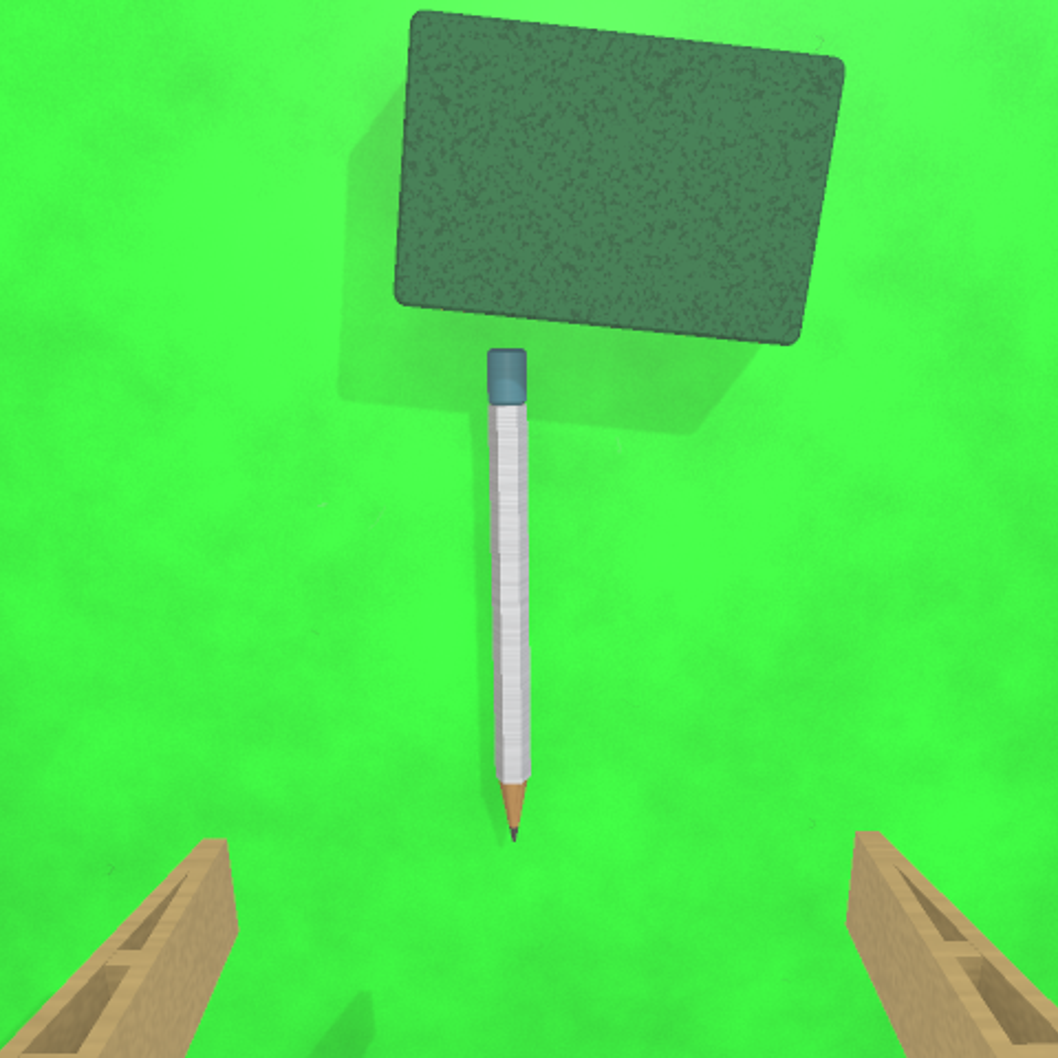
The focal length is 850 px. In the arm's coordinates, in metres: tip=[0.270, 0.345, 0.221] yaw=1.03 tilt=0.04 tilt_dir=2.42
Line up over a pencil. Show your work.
Pencil: at (510, 574)
Going straight down, the gripper lands at: (534, 600)
Error right in the image ≈ -0.007 m
Error up in the image ≈ 0.011 m
Image right, in the arm's axes = (cos(yaw), sin(yaw)) = (cos(1.03), sin(1.03)) = (0.515, 0.857)
Image up, in the arm's axes = (-sin(yaw), cos(yaw)) = (-0.857, 0.515)
Move = error right · image right + error up · image up = -0.007 · (0.515, 0.857) + 0.011 · (-0.857, 0.515) = (-0.013, 0.000) m
New position = tip + move = (0.270, 0.345) + (-0.013, 0.000) = (0.257, 0.345) m
Distance to move = √((-0.013)² + 0.000²) = 0.013 m
Already lined up (within 0.02 m)? 0.013 < 0.02, so yes
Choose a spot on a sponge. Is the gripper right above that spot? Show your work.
Sponge: at (611, 177)
Going straight down, the gripper lands at: (534, 600)
Error right in the image ≈ 0.019 m
Error up in the image ≈ 0.112 m
Image right, in the arm's axes = (cos(yaw), sin(yaw)) = (cos(1.03), sin(1.03)) = (0.515, 0.857)
Image up, in the arm's axes = (-sin(yaw), cos(yaw)) = (-0.857, 0.515)
Move = error right · image right + error up · image up = 0.019 · (0.515, 0.857) + 0.112 · (-0.857, 0.515) = (-0.086, 0.074) m
New position = tip + move = (0.270, 0.345) + (-0.086, 0.074) = (0.184, 0.419) m
Distance to move = √((-0.086)² + 0.074²) = 0.113 m
Lined up (within 0.02 m)? 0.113 ≥ 0.02, so no
